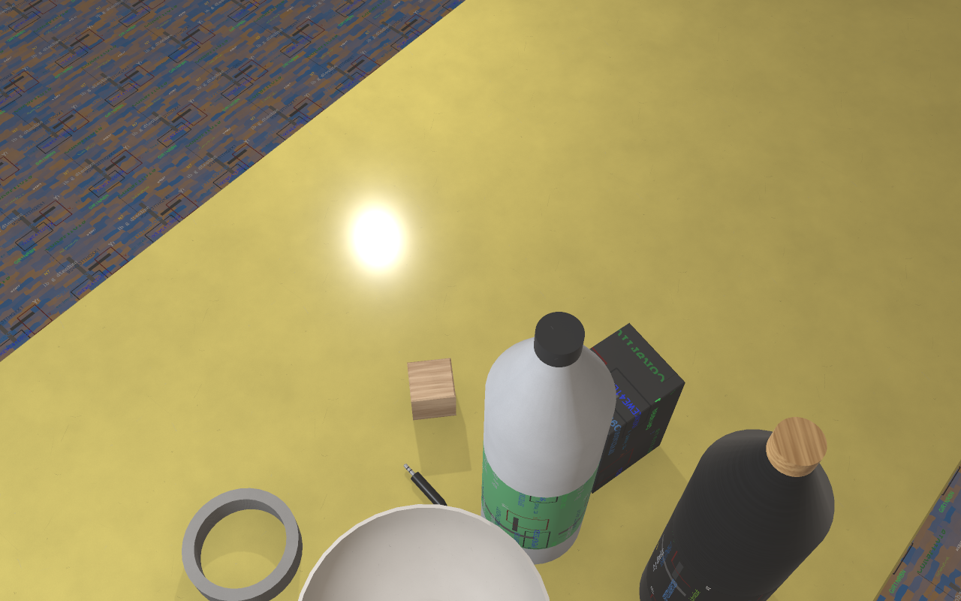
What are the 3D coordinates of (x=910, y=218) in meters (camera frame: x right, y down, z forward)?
(0.456, -0.087, 1.023)

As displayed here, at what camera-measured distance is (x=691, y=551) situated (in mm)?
640

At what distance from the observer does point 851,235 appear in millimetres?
1010

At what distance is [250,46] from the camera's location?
249.7 centimetres

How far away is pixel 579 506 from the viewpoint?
0.735m

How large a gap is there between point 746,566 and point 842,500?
295 millimetres

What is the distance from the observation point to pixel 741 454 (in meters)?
0.583

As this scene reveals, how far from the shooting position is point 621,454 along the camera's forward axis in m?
0.816

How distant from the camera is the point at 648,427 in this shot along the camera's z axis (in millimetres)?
806

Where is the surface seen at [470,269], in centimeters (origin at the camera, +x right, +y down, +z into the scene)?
(-1.0, -3.2, 98.1)

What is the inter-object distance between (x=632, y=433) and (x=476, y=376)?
18.4 cm

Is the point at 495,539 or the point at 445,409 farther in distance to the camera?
the point at 445,409

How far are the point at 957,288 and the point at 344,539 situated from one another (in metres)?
0.658

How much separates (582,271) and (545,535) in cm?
31.4

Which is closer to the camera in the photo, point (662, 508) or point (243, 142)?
point (662, 508)

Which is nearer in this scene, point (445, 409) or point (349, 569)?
point (349, 569)

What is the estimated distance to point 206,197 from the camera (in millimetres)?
2229
